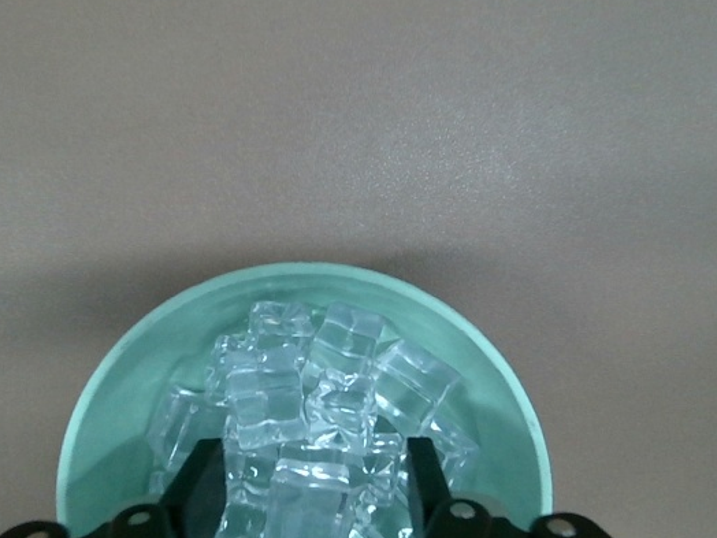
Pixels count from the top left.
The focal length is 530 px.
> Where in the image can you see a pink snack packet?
Not in the image.
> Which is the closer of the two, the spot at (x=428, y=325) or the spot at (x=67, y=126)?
spot at (x=428, y=325)
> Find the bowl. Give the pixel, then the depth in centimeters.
(x=114, y=408), 15.1 centimetres
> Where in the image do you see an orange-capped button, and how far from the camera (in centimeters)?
Orange-capped button not visible.
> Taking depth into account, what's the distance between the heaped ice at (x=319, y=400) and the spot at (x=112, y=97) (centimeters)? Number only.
12.8
